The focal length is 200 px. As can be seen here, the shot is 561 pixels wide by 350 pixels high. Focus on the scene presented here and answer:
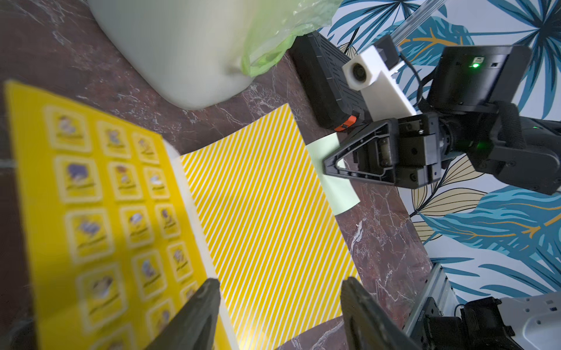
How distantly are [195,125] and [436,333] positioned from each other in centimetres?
58.4

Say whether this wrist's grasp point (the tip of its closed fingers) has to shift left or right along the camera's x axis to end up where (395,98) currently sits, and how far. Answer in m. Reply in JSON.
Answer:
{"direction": "right", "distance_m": 0.125}

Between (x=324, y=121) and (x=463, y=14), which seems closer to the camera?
(x=324, y=121)

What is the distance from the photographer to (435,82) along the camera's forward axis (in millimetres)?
227

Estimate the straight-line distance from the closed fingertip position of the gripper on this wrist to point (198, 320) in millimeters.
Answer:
38

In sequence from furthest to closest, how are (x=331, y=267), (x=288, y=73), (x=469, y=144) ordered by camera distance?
1. (x=288, y=73)
2. (x=469, y=144)
3. (x=331, y=267)

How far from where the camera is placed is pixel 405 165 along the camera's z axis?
20.5cm

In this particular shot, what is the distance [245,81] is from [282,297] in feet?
0.874

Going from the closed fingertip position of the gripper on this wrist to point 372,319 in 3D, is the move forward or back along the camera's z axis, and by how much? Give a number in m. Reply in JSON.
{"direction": "back", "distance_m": 0.028}

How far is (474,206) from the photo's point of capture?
59.9 centimetres

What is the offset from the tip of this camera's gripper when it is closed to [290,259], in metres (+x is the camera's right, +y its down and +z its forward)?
(0.010, 0.020, 0.079)

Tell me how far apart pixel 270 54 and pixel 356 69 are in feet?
0.342

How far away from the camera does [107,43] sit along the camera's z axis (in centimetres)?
23.6

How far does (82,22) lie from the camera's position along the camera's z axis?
0.227 metres

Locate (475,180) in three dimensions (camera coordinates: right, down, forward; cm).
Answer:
(59.6, 1.8, 59.6)

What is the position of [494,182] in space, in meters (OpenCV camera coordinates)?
(0.623, 0.022, 0.568)

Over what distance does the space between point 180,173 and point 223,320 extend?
13.2cm

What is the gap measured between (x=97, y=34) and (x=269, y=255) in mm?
310

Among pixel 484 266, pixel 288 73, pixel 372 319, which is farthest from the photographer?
pixel 484 266

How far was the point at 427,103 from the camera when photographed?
242 millimetres

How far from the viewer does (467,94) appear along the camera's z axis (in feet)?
0.676

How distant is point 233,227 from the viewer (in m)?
0.185

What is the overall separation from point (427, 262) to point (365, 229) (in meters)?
0.334

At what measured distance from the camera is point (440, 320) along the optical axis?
1.345 ft

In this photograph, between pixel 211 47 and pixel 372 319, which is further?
pixel 211 47

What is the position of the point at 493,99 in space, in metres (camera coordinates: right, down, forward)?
(0.225, -0.074, 0.206)

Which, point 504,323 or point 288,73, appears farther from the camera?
point 288,73
